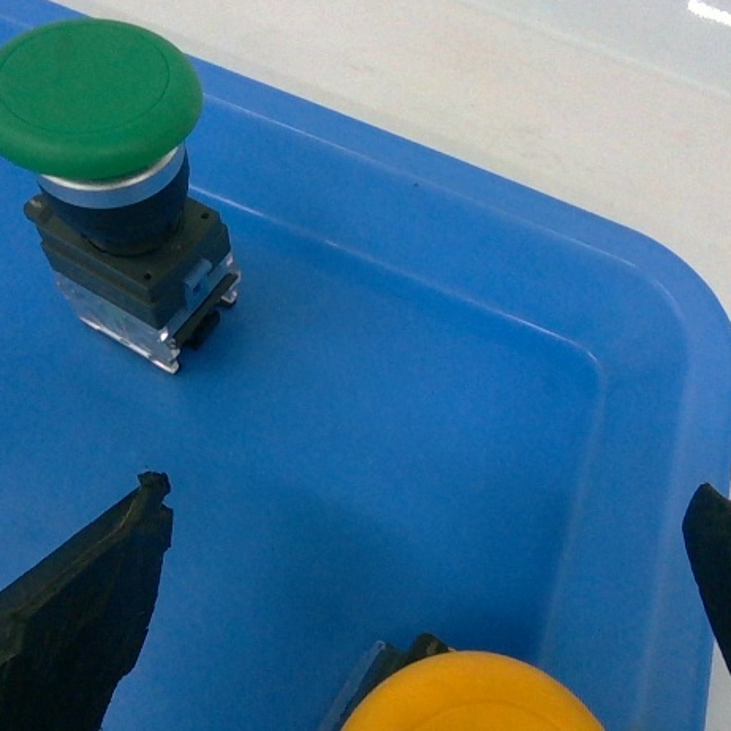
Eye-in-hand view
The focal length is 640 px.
Would rotating the camera to the left push the green button near (92, 97) further from the centre of view?
Answer: No
After a horizontal flip of the picture, would the yellow cap near (478, 698) sit further to the left or right than the green button near (92, 97)?
Answer: Left
Splitting the photo down the middle, which half would be wrong to throw away if the yellow cap near (478, 698) is needed, right or left?
Answer: Right
